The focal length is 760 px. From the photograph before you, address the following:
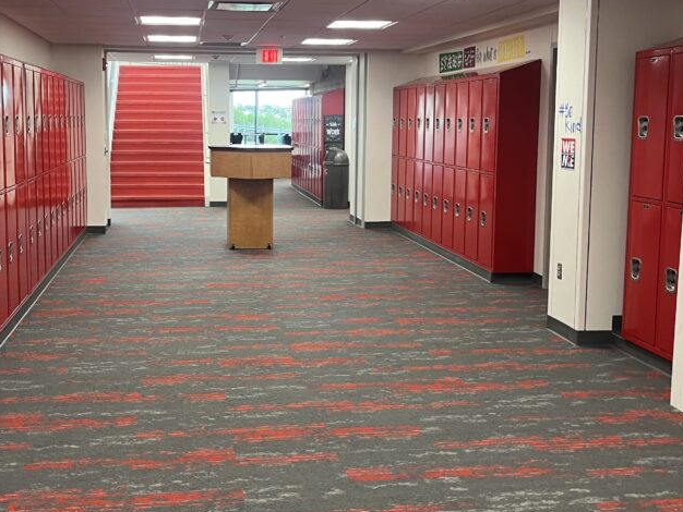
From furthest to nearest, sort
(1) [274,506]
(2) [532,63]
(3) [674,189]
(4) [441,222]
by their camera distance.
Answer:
(4) [441,222], (2) [532,63], (3) [674,189], (1) [274,506]

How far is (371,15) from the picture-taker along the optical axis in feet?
25.1

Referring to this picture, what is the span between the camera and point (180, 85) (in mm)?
17465

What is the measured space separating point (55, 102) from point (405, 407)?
17.2ft

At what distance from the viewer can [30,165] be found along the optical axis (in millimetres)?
6506

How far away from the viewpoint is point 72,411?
4.44 meters

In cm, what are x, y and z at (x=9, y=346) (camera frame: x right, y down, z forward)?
(-249, 68, 565)

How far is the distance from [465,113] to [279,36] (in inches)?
102

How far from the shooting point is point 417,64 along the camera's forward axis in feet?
38.5

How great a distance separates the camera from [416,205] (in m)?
10.9

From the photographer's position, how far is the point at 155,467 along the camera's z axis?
376cm

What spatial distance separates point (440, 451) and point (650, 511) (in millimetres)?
1009

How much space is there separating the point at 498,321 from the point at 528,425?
2301 mm

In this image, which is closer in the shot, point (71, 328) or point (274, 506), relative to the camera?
point (274, 506)

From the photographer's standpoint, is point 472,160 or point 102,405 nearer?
point 102,405

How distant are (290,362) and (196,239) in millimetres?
5773

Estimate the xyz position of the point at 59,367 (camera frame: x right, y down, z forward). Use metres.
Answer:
(-1.94, 0.77, 5.21)

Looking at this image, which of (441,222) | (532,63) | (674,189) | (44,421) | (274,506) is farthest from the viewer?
(441,222)

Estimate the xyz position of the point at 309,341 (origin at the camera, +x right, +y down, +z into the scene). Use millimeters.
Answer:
(-256, 660, 6004)

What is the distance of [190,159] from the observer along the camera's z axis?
625 inches

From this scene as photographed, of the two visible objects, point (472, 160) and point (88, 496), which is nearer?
point (88, 496)

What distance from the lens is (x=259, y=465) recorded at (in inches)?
151

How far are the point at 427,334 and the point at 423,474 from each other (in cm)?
252
